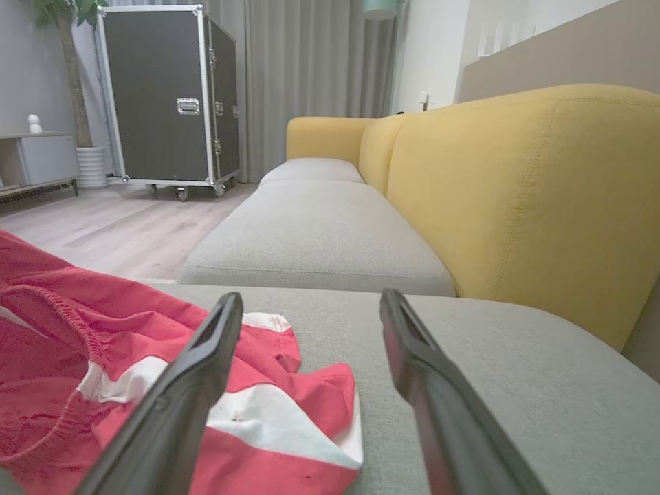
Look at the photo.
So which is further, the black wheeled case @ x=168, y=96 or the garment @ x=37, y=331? the black wheeled case
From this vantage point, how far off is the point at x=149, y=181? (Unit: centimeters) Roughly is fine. approximately 262 cm
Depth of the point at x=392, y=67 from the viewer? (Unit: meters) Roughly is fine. approximately 3.49 m
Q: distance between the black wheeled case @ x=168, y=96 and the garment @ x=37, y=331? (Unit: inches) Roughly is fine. approximately 105 in
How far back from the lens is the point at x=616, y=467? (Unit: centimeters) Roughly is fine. approximately 24 cm
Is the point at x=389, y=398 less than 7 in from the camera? no
